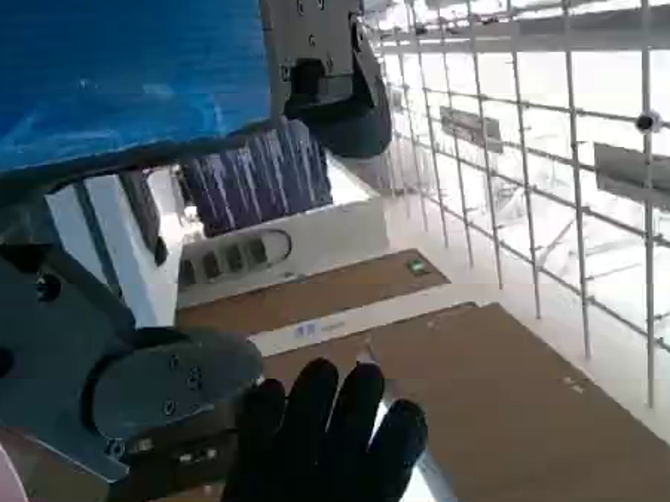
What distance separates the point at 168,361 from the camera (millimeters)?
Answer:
Somewhere near 95 millimeters.
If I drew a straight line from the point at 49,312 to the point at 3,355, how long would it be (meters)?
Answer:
roughly 0.009 meters
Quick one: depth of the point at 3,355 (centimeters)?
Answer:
It's 6.8 centimeters away.
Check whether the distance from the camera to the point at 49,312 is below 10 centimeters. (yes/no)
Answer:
yes
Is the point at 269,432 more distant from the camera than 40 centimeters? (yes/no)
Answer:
no
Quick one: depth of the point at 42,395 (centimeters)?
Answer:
The depth is 7.4 centimeters.
